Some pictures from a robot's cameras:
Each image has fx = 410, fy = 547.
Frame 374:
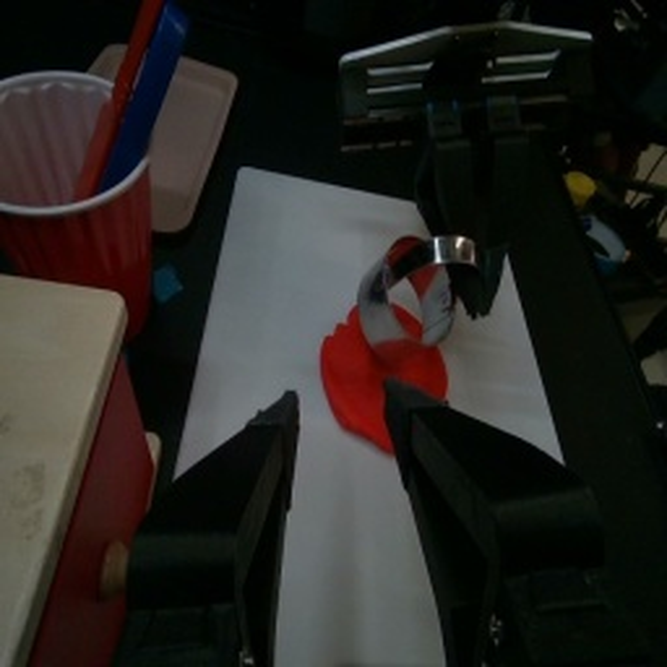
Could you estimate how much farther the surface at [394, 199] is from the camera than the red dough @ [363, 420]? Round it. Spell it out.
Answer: Thirteen centimetres
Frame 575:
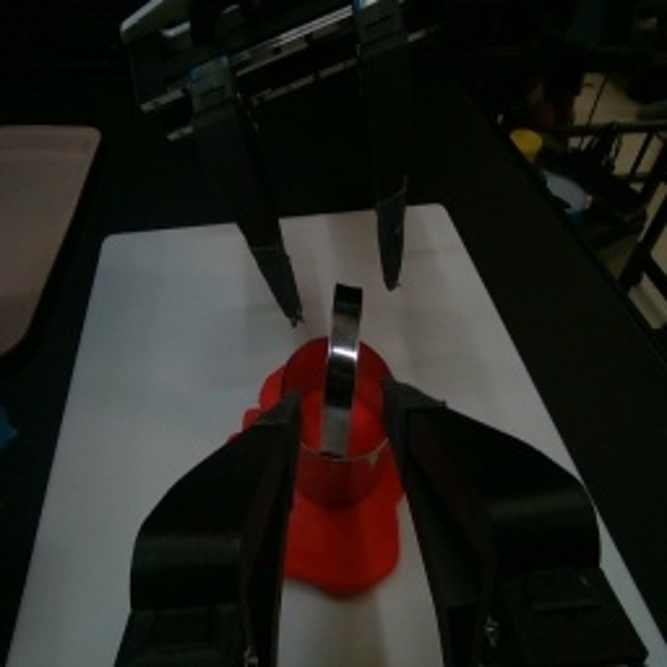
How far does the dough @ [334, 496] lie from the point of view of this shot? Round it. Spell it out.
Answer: Eighteen centimetres
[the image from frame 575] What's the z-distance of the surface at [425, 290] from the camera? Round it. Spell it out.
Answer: Twenty-eight centimetres
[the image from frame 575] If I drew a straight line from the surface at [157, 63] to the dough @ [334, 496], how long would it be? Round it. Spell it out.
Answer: Sixteen centimetres
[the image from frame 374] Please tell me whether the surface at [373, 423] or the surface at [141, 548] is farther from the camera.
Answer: The surface at [373, 423]
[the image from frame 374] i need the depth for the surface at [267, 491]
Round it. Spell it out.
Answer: Nine centimetres
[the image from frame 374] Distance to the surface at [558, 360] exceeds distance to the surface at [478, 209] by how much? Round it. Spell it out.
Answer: Nine centimetres
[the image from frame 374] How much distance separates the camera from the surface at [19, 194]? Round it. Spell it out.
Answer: Twenty-four centimetres
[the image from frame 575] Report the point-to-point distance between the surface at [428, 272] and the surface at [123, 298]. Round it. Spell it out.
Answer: Twenty-one centimetres
